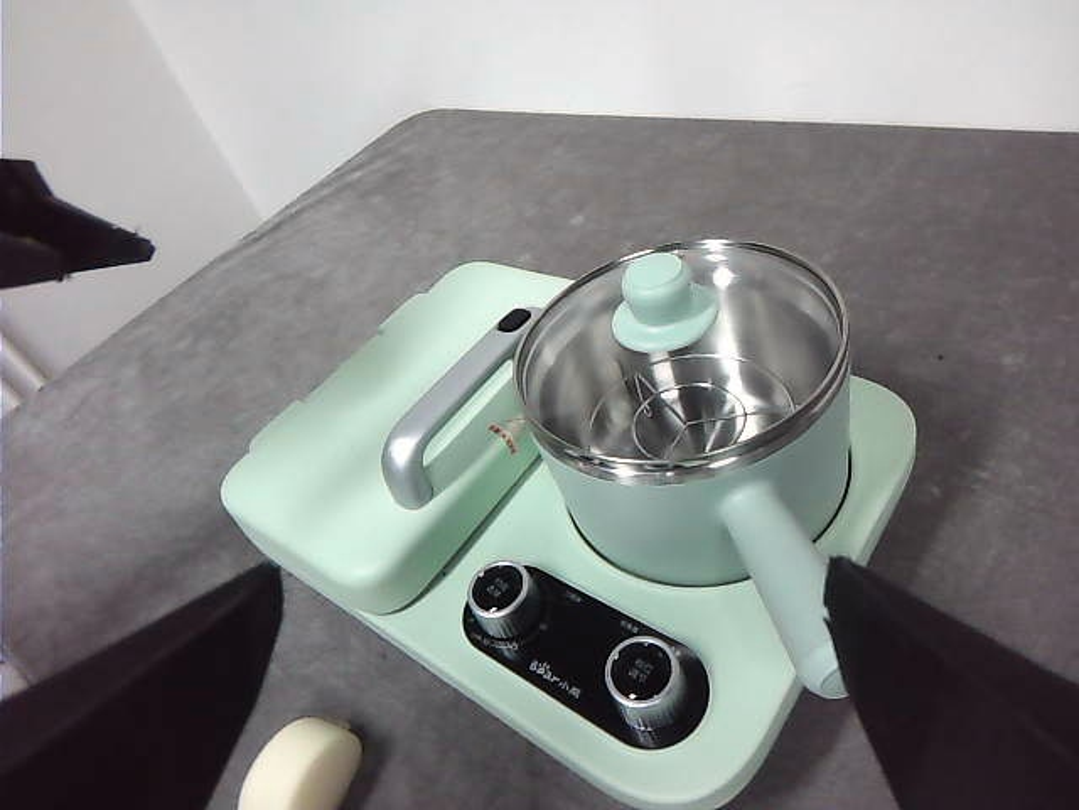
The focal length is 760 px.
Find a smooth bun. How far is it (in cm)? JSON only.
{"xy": [305, 768], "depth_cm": 37.6}
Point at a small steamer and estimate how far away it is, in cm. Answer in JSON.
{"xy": [683, 407], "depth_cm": 38.3}
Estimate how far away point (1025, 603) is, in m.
0.37
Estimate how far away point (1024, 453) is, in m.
0.43
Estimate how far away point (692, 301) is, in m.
0.34
